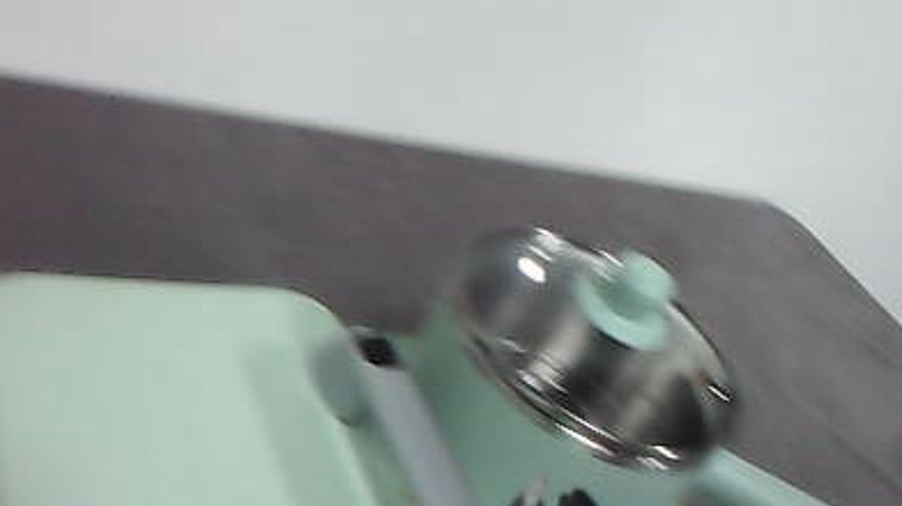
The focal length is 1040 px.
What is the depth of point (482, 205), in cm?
87.2
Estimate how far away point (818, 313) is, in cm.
103.3
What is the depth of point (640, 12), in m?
0.942
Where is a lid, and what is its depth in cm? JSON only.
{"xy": [583, 332], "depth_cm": 48.8}
